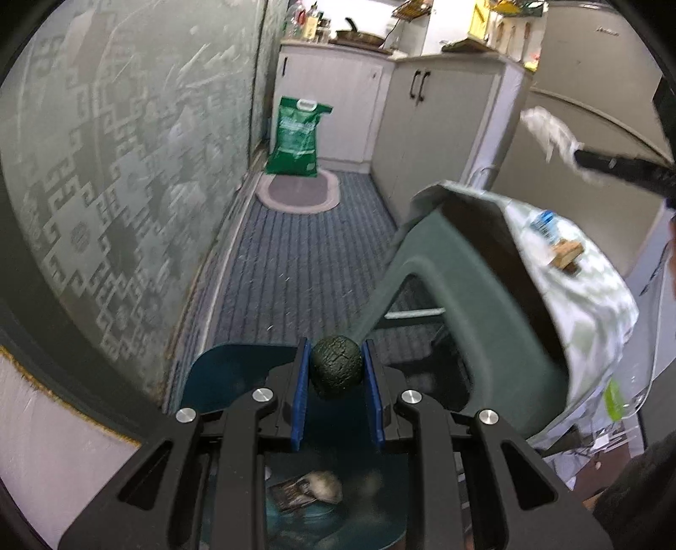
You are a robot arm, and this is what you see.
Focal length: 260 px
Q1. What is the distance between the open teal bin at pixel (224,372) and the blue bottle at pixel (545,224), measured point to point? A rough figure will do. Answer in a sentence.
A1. The actual distance between the open teal bin at pixel (224,372) and the blue bottle at pixel (545,224) is close to 42cm.

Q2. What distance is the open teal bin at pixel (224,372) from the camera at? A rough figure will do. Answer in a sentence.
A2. In this image, the depth of the open teal bin at pixel (224,372) is roughly 28cm.

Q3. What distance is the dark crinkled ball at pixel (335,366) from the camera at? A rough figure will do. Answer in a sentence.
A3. The z-distance from the camera to the dark crinkled ball at pixel (335,366) is 10cm.

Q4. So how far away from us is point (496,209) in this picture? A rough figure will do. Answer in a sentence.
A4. Seen from the camera, point (496,209) lies at a depth of 17cm.

